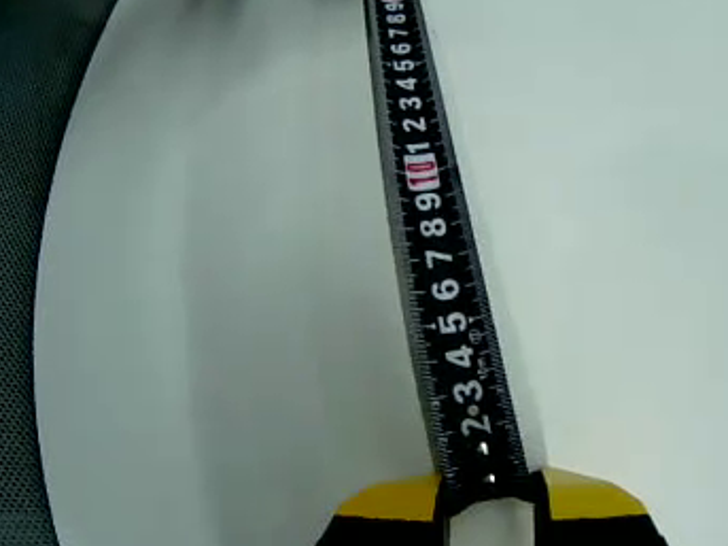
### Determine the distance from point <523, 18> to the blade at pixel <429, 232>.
roughly 11.3 centimeters

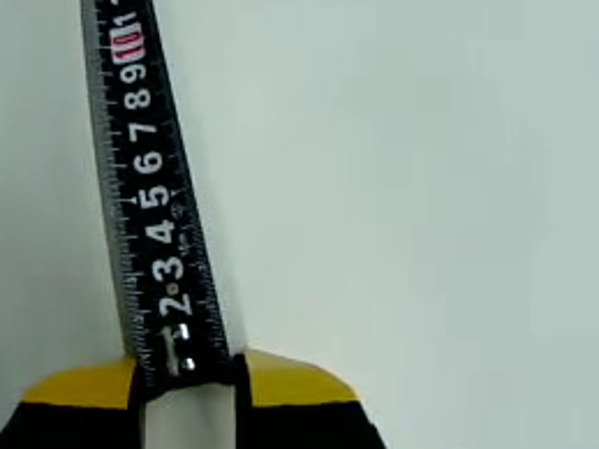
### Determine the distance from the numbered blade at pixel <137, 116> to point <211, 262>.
roughly 4.6 centimeters

